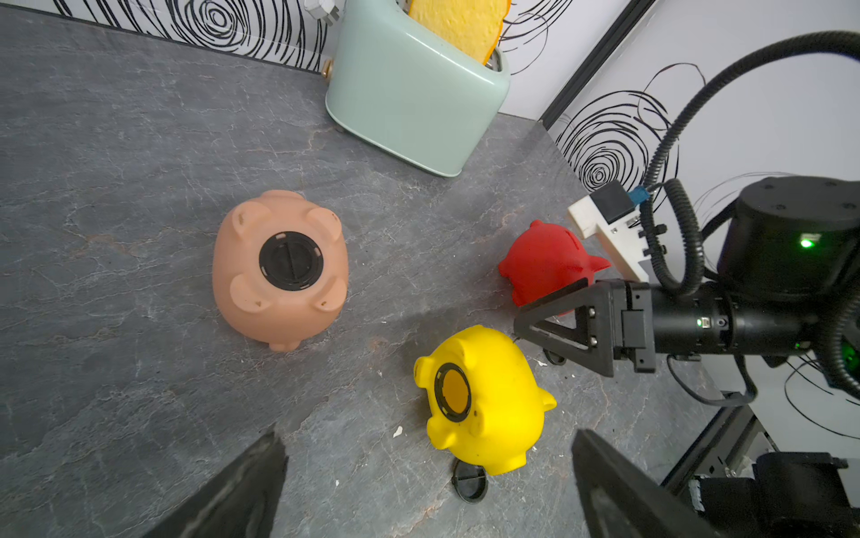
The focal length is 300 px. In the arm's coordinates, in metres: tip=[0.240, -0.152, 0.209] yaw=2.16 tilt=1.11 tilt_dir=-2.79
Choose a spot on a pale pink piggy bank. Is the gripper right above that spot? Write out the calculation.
Pale pink piggy bank: at (279, 267)
Going straight down, the gripper lands at: (320, 470)
Offset right in the picture ~ -0.065 m
Offset up in the picture ~ 0.113 m
Picture right, in the arm's axes = (cos(yaw), sin(yaw)) = (cos(2.16), sin(2.16)) = (-0.556, 0.831)
Picture up, in the arm's axes = (-sin(yaw), cos(yaw)) = (-0.831, -0.556)
Move = offset right * picture right + offset up * picture up = -0.065 * (-0.556, 0.831) + 0.113 * (-0.831, -0.556) = (-0.058, -0.117) m
Goal = tip + move = (0.240, -0.152) + (-0.058, -0.117) = (0.182, -0.269) m
Distance to move = sqrt((-0.058)**2 + (-0.117)**2) = 0.131 m
Lined up (within 0.02 m)? 0.131 >= 0.02, so no
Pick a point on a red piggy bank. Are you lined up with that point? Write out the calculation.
Red piggy bank: at (544, 261)
Going straight down, the gripper lands at: (320, 470)
Offset right in the picture ~ 0.224 m
Offset up in the picture ~ 0.212 m
Picture right, in the arm's axes = (cos(yaw), sin(yaw)) = (cos(2.16), sin(2.16)) = (-0.556, 0.831)
Picture up, in the arm's axes = (-sin(yaw), cos(yaw)) = (-0.831, -0.556)
Move = offset right * picture right + offset up * picture up = 0.224 * (-0.556, 0.831) + 0.212 * (-0.831, -0.556) = (-0.301, 0.068) m
Goal = tip + move = (0.240, -0.152) + (-0.301, 0.068) = (-0.061, -0.084) m
Distance to move = sqrt((-0.301)**2 + 0.068**2) = 0.309 m
Lined up (within 0.02 m)? 0.309 >= 0.02, so no
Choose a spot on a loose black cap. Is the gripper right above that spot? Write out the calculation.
Loose black cap: at (470, 482)
Going straight down, the gripper lands at: (320, 470)
Offset right in the picture ~ 0.143 m
Offset up in the picture ~ -0.007 m
Picture right, in the arm's axes = (cos(yaw), sin(yaw)) = (cos(2.16), sin(2.16)) = (-0.556, 0.831)
Picture up, in the arm's axes = (-sin(yaw), cos(yaw)) = (-0.831, -0.556)
Move = offset right * picture right + offset up * picture up = 0.143 * (-0.556, 0.831) + (-0.007) * (-0.831, -0.556) = (-0.074, 0.123) m
Goal = tip + move = (0.240, -0.152) + (-0.074, 0.123) = (0.166, -0.029) m
Distance to move = sqrt((-0.074)**2 + 0.123**2) = 0.144 m
Lined up (within 0.02 m)? 0.144 >= 0.02, so no
